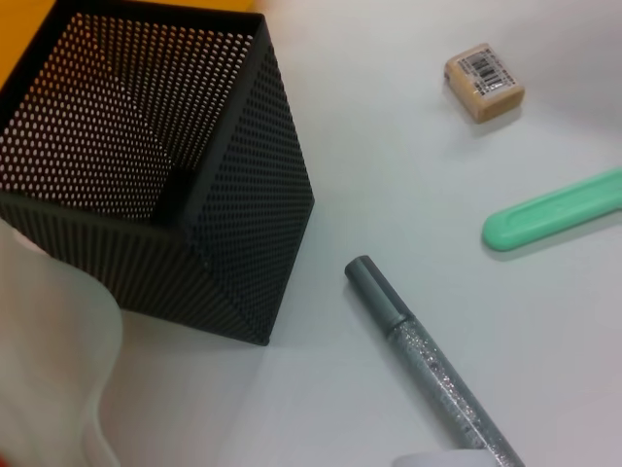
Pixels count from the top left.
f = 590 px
camera range to the spot at pixel x=612, y=370 = 21.9 centimetres
est. distance the spot at pixel x=612, y=370 to the spot at pixel x=85, y=149 = 20.7 centimetres
lens-to-spot at pixel x=190, y=271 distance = 17.1 centimetres
estimated 3D distance, the spot at pixel x=394, y=353 to the spot at pixel x=190, y=271 = 10.1 centimetres
